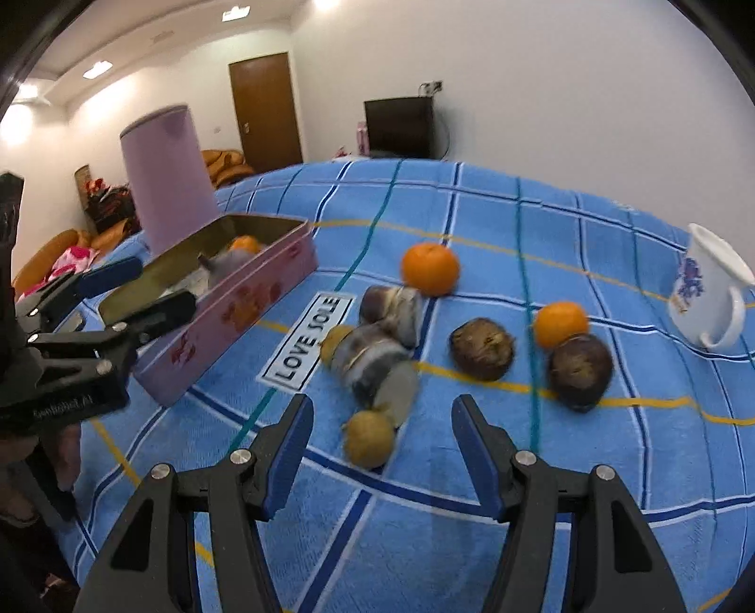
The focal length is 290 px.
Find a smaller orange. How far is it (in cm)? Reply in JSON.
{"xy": [559, 320], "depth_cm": 15.8}
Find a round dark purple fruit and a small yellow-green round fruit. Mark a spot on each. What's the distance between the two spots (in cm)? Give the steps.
Round dark purple fruit: at (580, 367), depth ≈ 13.3 cm
Small yellow-green round fruit: at (371, 437), depth ≈ 12.3 cm
Offset across the image ≈ 11.9 cm
Depth offset = 13.3 − 12.3 = 1.0 cm
Distance = √(offset across the image² + depth offset²) = √(11.9² + 1.0²) = 11.9 cm
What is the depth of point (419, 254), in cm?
21.6
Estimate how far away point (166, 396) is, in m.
0.156
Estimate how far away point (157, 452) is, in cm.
13.3
